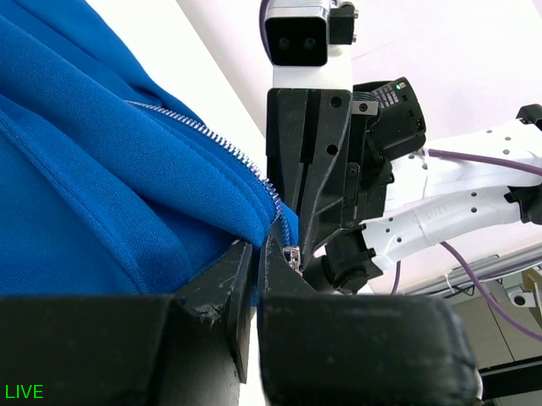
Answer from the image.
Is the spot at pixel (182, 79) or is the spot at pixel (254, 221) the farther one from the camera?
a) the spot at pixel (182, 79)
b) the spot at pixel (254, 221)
a)
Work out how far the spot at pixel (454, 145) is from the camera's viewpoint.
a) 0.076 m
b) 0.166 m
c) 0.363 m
c)
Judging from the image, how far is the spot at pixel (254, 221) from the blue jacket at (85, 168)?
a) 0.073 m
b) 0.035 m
a)
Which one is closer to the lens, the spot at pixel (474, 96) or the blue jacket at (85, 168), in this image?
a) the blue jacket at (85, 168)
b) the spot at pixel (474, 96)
a)
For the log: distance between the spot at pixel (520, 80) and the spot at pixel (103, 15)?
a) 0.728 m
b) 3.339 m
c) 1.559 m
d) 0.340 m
a)
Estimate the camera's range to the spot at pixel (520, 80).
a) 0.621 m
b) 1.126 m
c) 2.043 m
a)
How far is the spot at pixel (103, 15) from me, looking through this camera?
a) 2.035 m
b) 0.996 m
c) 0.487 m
c)
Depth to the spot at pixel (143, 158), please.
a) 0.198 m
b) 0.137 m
b)
